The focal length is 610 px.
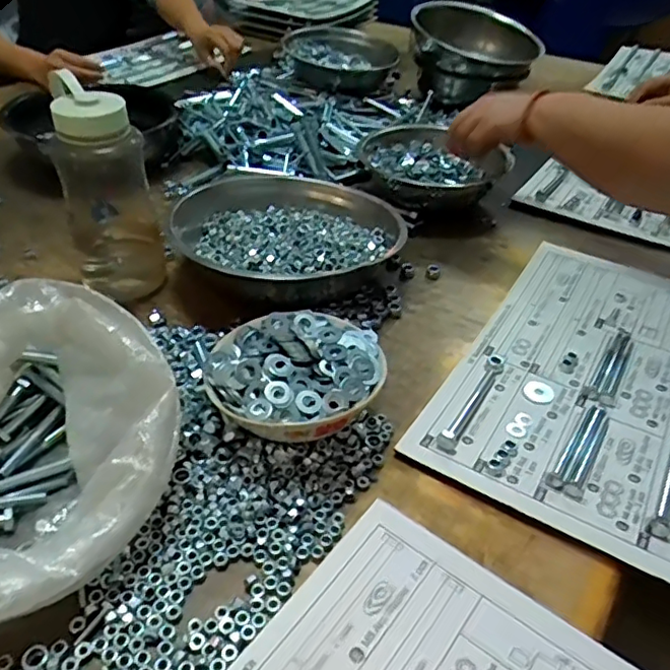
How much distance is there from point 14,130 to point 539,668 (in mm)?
874

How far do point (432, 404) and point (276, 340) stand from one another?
159 millimetres

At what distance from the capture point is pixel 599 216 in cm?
87.4

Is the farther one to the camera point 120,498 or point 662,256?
point 662,256

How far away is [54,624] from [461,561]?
267 millimetres

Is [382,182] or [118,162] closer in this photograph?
[118,162]

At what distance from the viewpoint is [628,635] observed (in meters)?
1.163

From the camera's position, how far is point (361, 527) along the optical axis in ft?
1.429

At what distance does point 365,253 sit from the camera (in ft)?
2.226

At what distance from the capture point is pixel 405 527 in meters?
0.435

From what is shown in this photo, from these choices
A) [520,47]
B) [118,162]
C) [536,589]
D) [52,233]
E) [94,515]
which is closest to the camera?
[94,515]

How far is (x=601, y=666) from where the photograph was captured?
0.366 meters

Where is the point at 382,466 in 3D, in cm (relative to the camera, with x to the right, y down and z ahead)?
(3.8, 10.7, 49.3)

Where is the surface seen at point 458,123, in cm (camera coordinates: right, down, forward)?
(17.2, -29.5, 84.6)

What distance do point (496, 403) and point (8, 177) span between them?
2.502 feet

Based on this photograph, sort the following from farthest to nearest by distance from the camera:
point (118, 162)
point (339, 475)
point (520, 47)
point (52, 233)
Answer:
point (520, 47)
point (52, 233)
point (118, 162)
point (339, 475)

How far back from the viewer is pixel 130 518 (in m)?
0.390

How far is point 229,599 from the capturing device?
398mm

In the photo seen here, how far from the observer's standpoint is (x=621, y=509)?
18.35 inches

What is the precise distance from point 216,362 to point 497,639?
0.273 metres

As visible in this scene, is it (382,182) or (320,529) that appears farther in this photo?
(382,182)

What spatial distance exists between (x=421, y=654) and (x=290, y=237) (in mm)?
457

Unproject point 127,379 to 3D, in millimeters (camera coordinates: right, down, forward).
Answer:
(-151, 32, 440)
